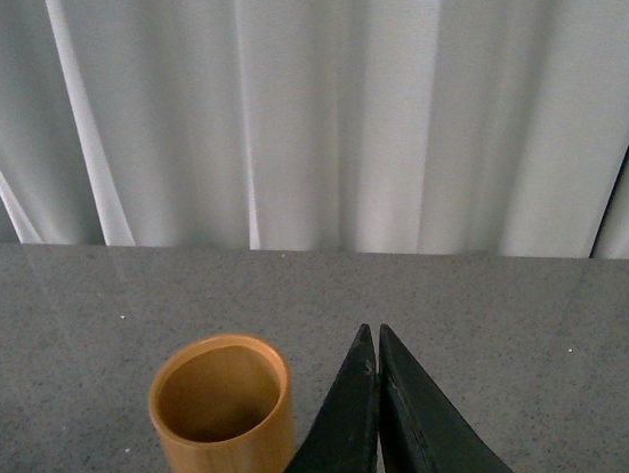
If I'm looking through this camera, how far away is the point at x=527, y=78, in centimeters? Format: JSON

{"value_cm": 47.4}

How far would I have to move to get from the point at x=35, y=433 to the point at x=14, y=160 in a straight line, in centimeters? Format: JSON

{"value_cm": 33.3}

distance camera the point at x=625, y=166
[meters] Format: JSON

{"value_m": 0.520}

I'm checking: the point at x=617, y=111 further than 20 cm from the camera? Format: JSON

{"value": true}

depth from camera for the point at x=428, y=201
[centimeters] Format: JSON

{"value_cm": 56.0}

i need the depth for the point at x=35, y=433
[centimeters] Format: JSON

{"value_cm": 39.2}

